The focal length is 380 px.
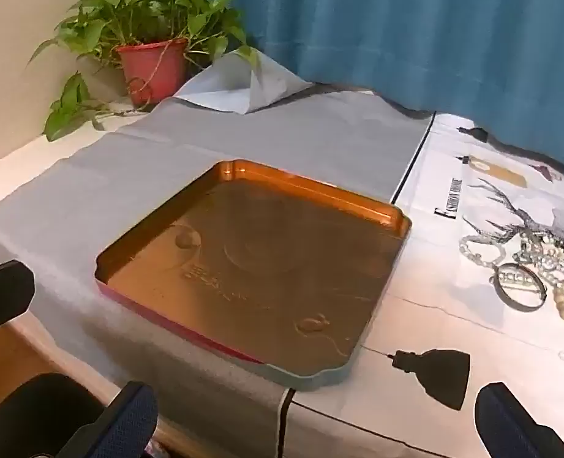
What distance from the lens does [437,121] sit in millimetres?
743

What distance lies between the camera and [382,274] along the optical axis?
351 mm

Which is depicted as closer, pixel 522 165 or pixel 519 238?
pixel 519 238

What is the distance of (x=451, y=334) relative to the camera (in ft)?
0.95

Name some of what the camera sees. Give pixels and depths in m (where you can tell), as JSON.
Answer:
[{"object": "black bangle", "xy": [519, 286]}, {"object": "red outer wall", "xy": [183, 331], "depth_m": 0.275}, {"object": "red pot", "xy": [152, 65], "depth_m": 0.653}]

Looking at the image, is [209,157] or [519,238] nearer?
[519,238]

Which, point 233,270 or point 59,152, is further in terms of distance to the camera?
point 59,152

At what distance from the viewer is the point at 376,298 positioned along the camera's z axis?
0.31m

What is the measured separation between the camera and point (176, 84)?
0.71m

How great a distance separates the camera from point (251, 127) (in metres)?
0.64

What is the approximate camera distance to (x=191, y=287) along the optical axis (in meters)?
0.33

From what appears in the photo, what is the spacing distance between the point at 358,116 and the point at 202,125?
0.30 m

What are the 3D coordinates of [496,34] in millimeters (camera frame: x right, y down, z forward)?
(404, -396, 580)

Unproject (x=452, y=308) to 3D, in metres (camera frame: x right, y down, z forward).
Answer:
(0.156, 0.071, 0.315)

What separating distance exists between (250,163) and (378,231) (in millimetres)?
191

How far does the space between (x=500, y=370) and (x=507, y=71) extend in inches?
22.91

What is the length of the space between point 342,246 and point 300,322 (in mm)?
112

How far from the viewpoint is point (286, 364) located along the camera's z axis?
26.6 centimetres
